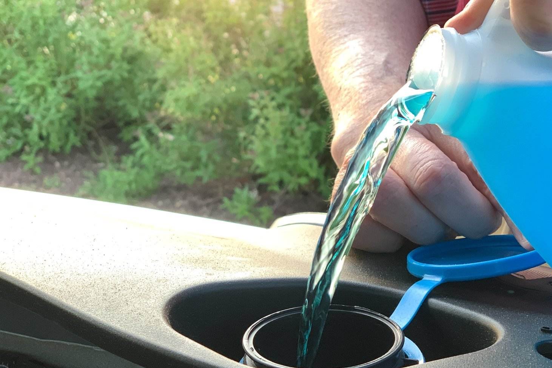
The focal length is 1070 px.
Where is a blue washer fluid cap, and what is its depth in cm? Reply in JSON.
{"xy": [461, 267], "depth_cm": 44.3}
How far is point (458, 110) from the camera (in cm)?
38.1
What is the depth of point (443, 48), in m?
0.376
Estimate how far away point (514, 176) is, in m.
0.387
